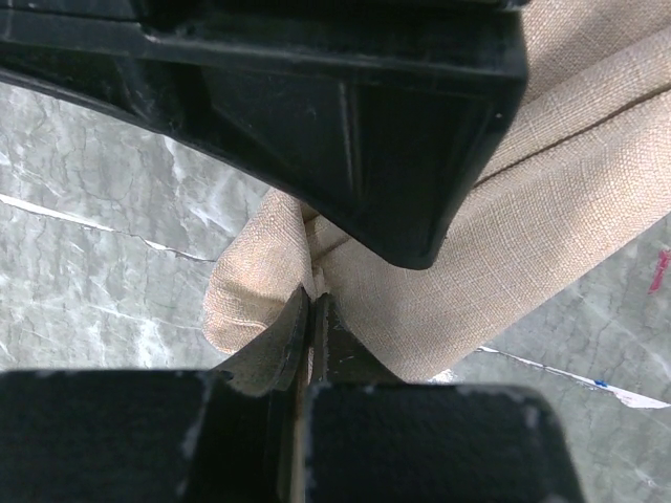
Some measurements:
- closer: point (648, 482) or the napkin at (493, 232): napkin at (493, 232)
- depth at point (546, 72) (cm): 12.1
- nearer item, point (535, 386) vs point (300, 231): point (300, 231)
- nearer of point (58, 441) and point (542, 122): point (58, 441)
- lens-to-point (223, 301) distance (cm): 15.0
